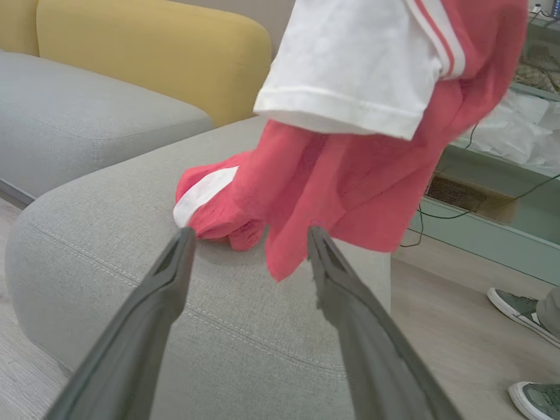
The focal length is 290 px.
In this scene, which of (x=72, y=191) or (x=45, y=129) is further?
(x=45, y=129)

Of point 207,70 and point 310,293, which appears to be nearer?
point 310,293

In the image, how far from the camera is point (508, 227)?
127.6 cm

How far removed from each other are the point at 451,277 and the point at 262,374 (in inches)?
42.43

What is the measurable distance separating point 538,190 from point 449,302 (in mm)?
675

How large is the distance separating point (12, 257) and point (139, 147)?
0.42m

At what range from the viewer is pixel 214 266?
0.35 meters

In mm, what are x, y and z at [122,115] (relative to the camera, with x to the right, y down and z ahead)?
(-441, -267, 760)

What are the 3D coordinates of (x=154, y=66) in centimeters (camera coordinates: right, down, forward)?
(-52.7, -60.5, 113.6)

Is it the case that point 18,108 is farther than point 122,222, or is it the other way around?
point 18,108

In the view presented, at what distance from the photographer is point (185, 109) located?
983 mm

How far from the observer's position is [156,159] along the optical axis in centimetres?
56.1

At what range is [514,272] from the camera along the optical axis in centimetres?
130.1

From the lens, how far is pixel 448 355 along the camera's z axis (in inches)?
31.44

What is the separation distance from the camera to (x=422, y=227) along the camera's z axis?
1.38 meters

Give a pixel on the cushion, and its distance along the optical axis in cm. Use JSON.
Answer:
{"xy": [119, 233], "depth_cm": 36.2}

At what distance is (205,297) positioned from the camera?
0.33 meters

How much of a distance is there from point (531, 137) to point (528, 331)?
0.69 m

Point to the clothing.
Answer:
(353,175)
